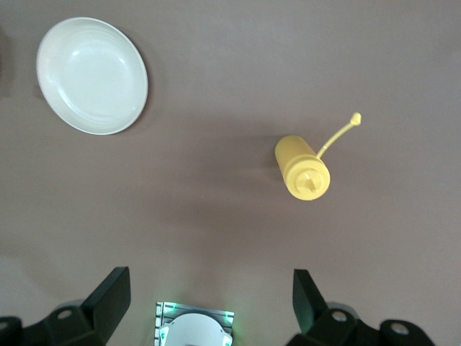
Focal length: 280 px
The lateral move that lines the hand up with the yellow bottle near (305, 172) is 113 mm to the right.
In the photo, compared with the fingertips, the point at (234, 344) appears lower.
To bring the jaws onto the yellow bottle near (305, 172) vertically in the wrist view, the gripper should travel 36 mm up.
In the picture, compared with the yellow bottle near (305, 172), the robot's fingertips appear lower.
